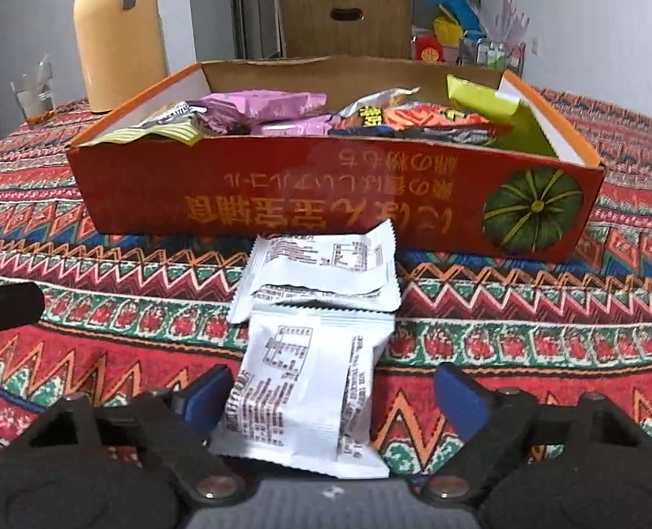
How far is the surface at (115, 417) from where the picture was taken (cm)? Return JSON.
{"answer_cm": 7.9}

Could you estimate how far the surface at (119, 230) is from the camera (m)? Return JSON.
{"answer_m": 0.249}

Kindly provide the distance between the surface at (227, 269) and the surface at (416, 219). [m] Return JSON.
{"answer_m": 0.110}

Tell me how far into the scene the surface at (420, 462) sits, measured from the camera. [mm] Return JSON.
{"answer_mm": 133}

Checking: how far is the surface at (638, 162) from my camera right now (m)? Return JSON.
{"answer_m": 0.356}

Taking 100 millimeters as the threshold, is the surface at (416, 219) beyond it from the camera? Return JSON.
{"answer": true}

